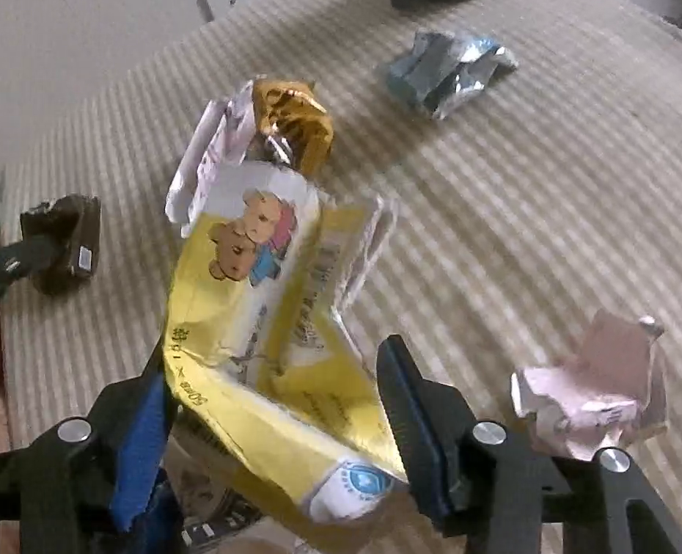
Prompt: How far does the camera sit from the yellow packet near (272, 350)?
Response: 12.3cm

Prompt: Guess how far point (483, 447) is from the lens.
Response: 7.8cm

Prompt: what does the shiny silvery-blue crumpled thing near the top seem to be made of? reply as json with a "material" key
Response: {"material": "foil or metallic plastic film"}

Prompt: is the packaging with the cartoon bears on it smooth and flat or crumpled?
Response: it's crumpled and bent out of shape.

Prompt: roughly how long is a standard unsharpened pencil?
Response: about 19 cm

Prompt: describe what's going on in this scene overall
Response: several crumpled wrappers and bits of packaging are scattered on a beige checked fabric surface. dark gripper fingers reach in from the bottom, around a piece of packaging in the middle.

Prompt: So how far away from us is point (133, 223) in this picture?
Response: 26.0cm

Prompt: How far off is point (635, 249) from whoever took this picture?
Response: 18.6cm

